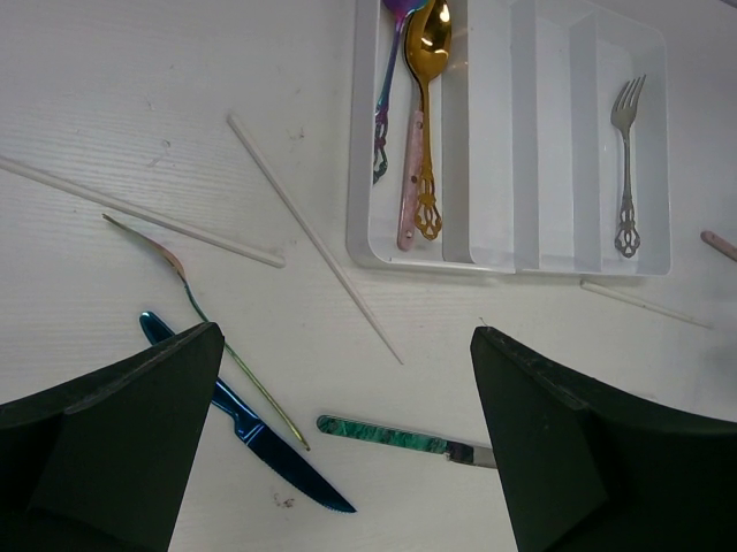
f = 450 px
Q: Horizontal centring check: should the thin gold-handled utensil at [167, 255] move left or right, with the camera held still?
A: Right.
Q: Is the thin gold-handled utensil at [167, 255] on the right-hand or left-hand side of the gold spoon at [428, 31] in this picture?
A: Left.
Q: In the camera image, which side of the gripper is the knife at [267, 445] on: left or right?
A: Left.
